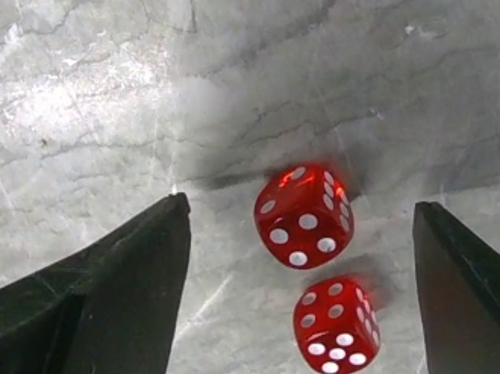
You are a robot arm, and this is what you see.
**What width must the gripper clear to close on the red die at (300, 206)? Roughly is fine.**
2 cm

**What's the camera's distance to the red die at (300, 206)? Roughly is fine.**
14 cm

